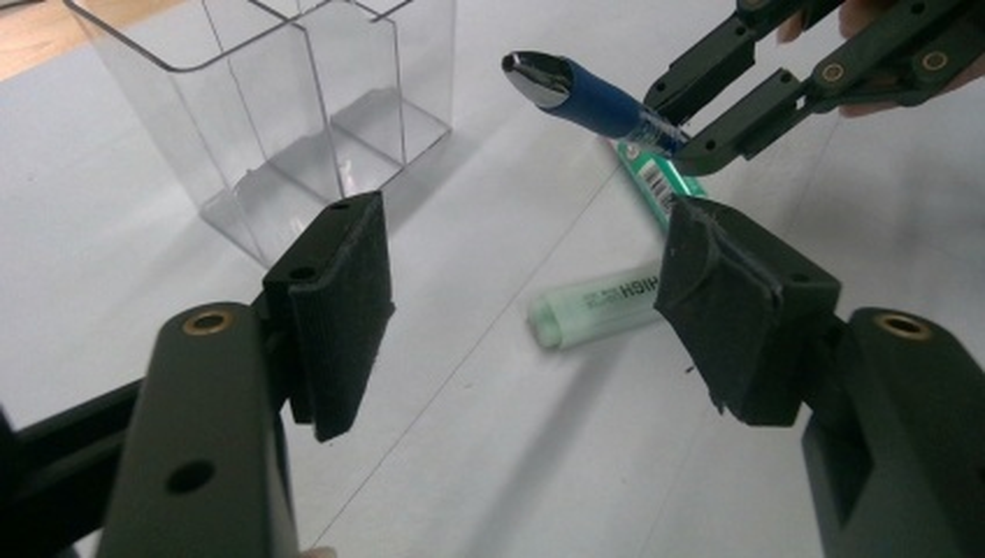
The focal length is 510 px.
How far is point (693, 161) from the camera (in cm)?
16.3
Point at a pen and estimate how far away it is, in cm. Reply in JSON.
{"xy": [635, 124], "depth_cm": 13.0}
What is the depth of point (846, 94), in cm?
14.6
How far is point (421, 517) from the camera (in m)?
0.17
